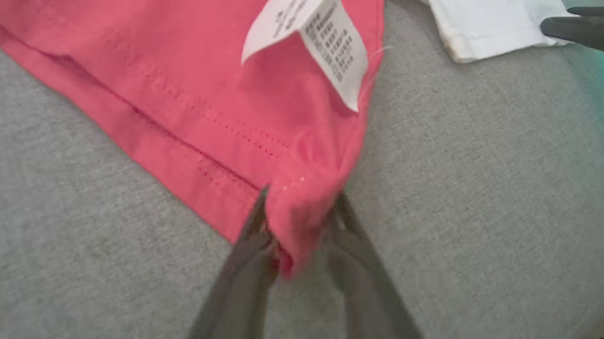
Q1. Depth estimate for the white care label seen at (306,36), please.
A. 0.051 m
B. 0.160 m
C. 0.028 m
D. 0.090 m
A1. D. 0.090 m

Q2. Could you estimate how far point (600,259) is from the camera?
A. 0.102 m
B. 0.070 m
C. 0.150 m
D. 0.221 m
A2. C. 0.150 m

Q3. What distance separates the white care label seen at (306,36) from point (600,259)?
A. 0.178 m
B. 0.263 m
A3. A. 0.178 m

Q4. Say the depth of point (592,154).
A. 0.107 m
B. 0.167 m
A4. B. 0.167 m

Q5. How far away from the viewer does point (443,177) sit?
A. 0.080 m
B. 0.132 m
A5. B. 0.132 m

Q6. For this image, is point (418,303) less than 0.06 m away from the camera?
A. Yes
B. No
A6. B. No

